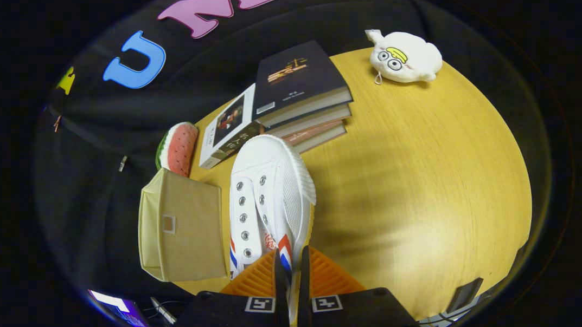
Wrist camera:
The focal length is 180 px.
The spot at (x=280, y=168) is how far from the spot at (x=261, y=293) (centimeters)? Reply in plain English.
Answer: Measured point to point, the spot at (x=261, y=293) and the spot at (x=280, y=168) are 11.1 centimeters apart.
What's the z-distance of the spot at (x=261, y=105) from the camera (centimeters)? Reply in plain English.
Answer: The camera sees the spot at (x=261, y=105) at a depth of 29.9 centimeters.
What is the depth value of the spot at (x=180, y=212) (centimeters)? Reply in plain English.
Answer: The estimated depth of the spot at (x=180, y=212) from the camera is 30.8 centimeters.
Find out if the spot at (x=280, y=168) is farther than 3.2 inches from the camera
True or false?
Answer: true
